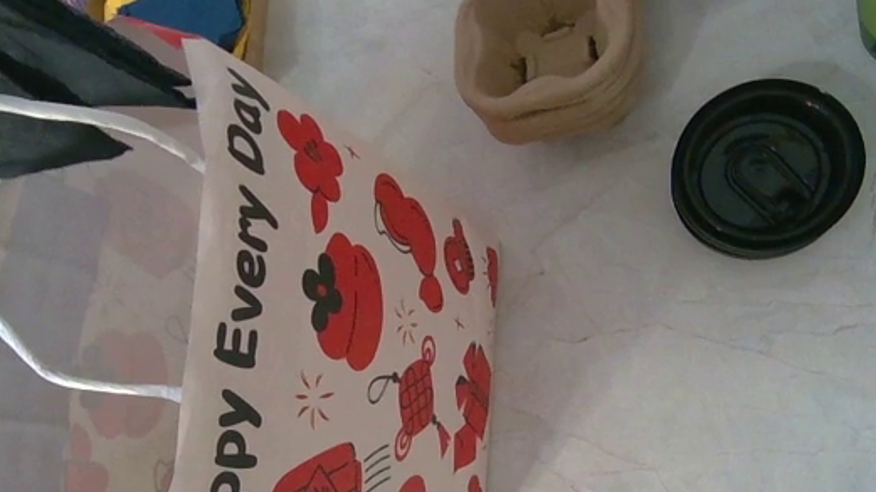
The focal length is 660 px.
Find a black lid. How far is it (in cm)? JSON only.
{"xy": [769, 160], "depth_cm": 35.3}
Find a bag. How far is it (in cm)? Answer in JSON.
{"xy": [276, 286], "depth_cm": 23.4}
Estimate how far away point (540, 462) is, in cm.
41.3
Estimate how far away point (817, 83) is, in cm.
37.4
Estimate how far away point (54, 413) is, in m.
0.306
